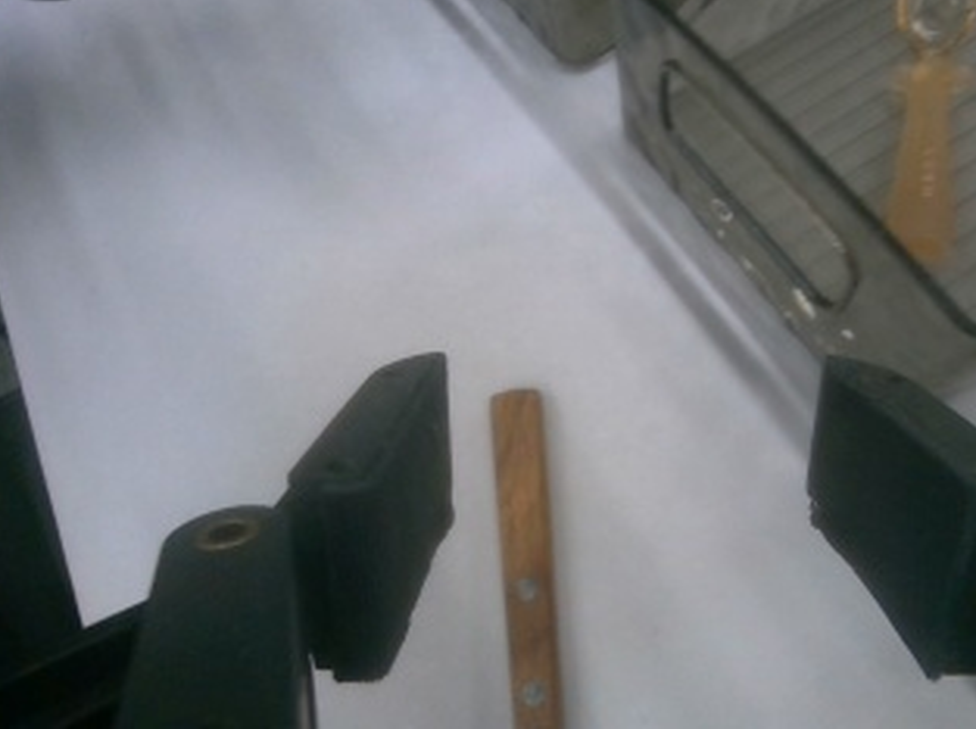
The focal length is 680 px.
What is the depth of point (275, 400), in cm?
23.7
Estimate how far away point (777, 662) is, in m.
0.19
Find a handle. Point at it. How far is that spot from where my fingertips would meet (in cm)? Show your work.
Where the fingertips would meet: at (623, 395), depth ≈ 11.2 cm
Handle: at (921, 207), depth ≈ 22.2 cm
Ahead = object depth − fingertip depth = 22.2 − 11.2 = 11.0 cm
Right of the fingertips ≈ 10.7 cm
Down from the fingertips ≈ -5.5 cm
Total distance = √(ahead² + right² + down²) = √(11.0² + 10.7² + (-5.5)²) = 16.3 cm
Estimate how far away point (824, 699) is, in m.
0.18
